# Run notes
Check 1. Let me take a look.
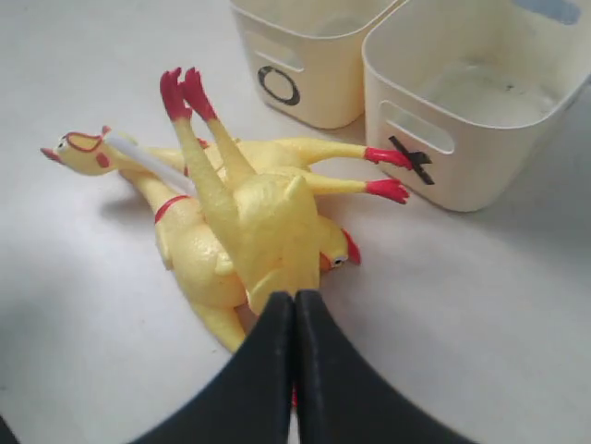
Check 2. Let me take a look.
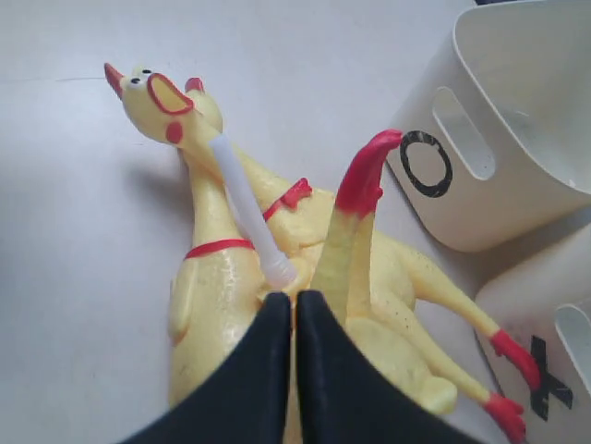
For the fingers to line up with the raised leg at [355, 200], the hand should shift 27 millimetres right.
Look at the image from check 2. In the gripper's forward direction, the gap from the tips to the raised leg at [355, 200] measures 78 millimetres.
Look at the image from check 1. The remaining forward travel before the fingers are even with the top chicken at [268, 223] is 210 millimetres.
